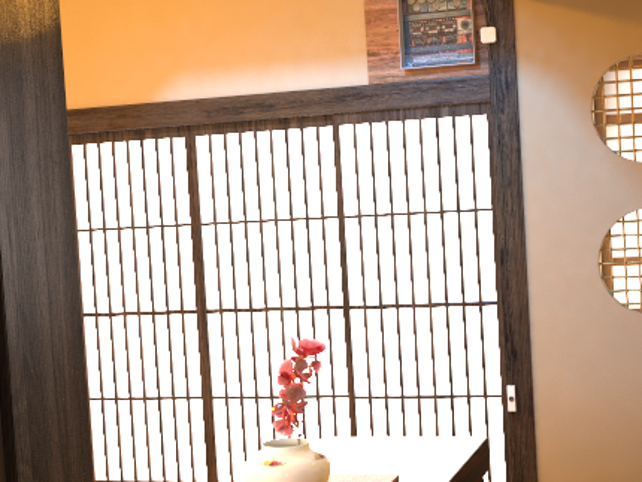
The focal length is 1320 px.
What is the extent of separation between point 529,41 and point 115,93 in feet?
5.91

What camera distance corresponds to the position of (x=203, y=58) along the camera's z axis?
18.5ft

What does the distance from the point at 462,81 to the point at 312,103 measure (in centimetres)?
63

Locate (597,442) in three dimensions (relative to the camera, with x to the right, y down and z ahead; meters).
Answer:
(1.10, 0.80, 5.24)

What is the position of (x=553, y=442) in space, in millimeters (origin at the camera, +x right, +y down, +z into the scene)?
(930, 808, 5292)

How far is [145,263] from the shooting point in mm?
8108

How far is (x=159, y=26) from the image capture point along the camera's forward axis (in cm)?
569

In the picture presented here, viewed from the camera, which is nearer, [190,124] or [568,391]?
[568,391]

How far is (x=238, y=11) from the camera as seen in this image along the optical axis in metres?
5.57

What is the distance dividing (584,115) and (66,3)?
230 cm

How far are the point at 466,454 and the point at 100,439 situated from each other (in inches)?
201

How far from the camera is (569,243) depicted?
17.2 feet

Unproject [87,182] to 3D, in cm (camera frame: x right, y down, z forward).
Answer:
(-104, -26, 588)

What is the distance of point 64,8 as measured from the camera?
5810 millimetres

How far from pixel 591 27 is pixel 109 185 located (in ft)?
12.8

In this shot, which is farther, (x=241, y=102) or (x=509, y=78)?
(x=241, y=102)

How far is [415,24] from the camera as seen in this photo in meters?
5.34

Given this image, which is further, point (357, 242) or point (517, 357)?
point (357, 242)

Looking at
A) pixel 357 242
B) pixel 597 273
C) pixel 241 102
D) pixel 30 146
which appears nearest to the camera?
pixel 30 146

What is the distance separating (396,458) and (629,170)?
2.09m

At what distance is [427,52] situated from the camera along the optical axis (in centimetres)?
534

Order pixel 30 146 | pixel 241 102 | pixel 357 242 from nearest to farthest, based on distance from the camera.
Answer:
pixel 30 146, pixel 241 102, pixel 357 242

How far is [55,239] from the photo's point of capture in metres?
1.61
